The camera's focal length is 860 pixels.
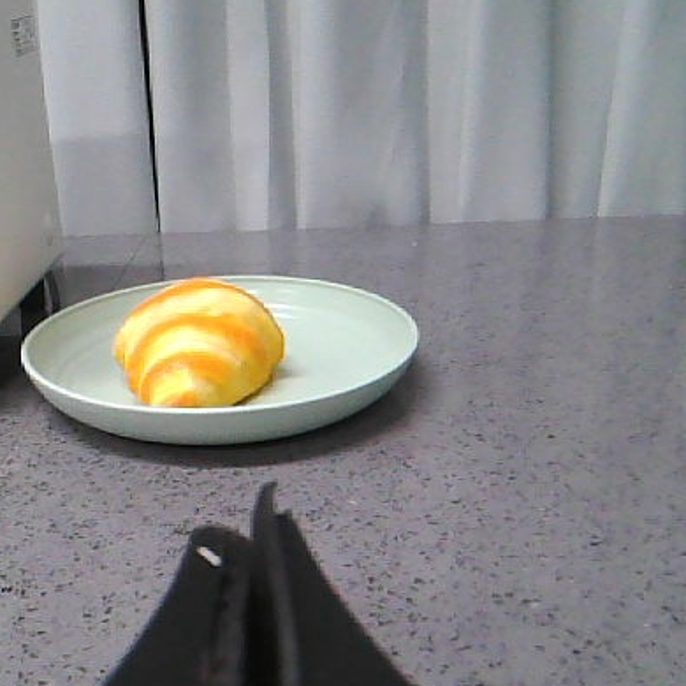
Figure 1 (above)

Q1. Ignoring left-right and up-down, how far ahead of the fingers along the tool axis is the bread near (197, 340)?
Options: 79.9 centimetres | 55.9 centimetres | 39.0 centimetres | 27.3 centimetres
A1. 27.3 centimetres

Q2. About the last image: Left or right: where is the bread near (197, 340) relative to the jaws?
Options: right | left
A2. left

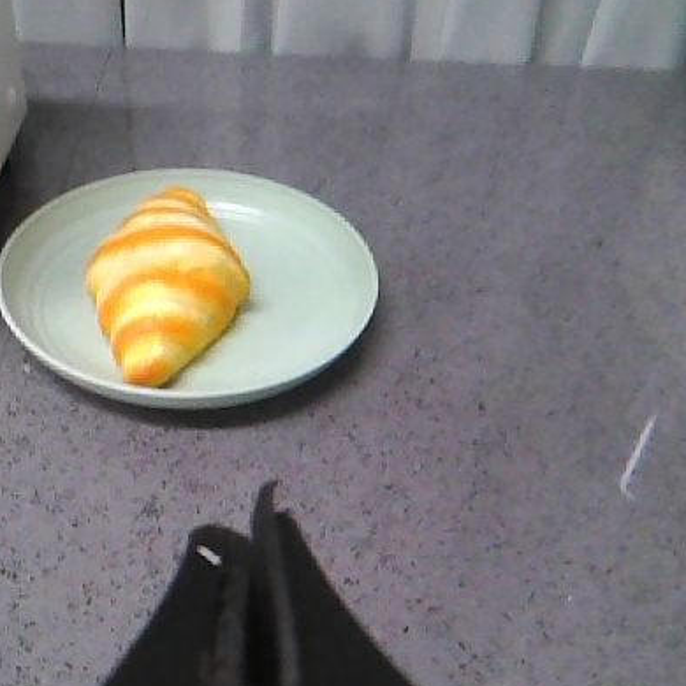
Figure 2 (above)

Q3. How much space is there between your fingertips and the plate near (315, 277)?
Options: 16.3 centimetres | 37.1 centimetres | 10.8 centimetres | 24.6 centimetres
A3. 37.1 centimetres

